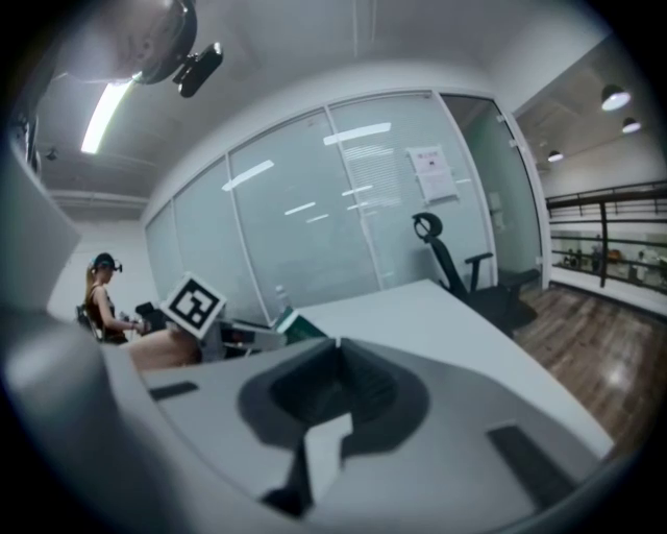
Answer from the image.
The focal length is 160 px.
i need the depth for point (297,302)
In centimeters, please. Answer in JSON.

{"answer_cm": 133.5}

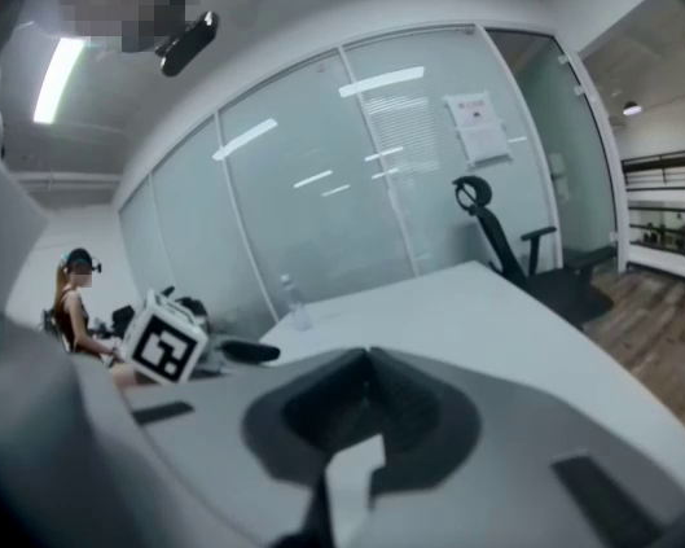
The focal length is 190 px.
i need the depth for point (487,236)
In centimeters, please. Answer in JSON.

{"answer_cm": 89.9}

